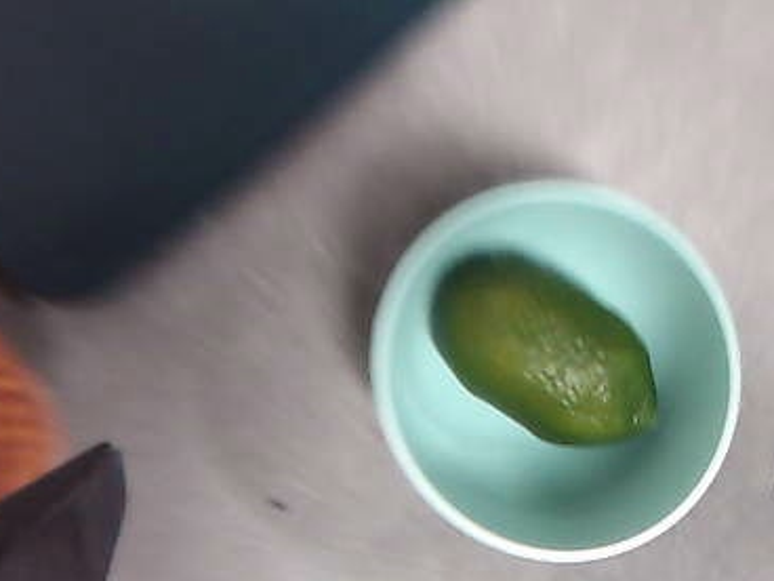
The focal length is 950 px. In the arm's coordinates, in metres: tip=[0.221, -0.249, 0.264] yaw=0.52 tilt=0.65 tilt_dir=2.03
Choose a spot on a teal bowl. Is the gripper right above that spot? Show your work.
Teal bowl: at (535, 497)
Where the gripper would land: (432, 500)
Error right in the picture ≈ 0.037 m
Error up in the picture ≈ 0.001 m
Picture right, in the arm's axes = (cos(yaw), sin(yaw)) = (cos(0.52), sin(0.52)) = (0.868, 0.497)
Picture up, in the arm's axes = (-sin(yaw), cos(yaw)) = (-0.497, 0.868)
Move = error right × picture right + error up × picture up = 0.037 × (0.868, 0.497) + 0.001 × (-0.497, 0.868) = (0.032, 0.019) m
Target = tip + move = (0.221, -0.249) + (0.032, 0.019) = (0.253, -0.230) m
Length of the move = √(0.032² + 0.019²) = 0.037 m
Lined up (within 0.02 m)? 0.037 ≥ 0.02, so no
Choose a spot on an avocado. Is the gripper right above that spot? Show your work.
Avocado: at (531, 344)
Where the gripper would land: (432, 500)
Error right in the picture ≈ 0.034 m
Error up in the picture ≈ 0.051 m
Picture right, in the arm's axes = (cos(yaw), sin(yaw)) = (cos(0.52), sin(0.52)) = (0.868, 0.497)
Picture up, in the arm's axes = (-sin(yaw), cos(yaw)) = (-0.497, 0.868)
Move = error right × picture right + error up × picture up = 0.034 × (0.868, 0.497) + 0.051 × (-0.497, 0.868) = (0.004, 0.061) m
Target = tip + move = (0.221, -0.249) + (0.004, 0.061) = (0.225, -0.188) m
Length of the move = √(0.004² + 0.061²) = 0.061 m
Lined up (within 0.02 m)? 0.061 ≥ 0.02, so no
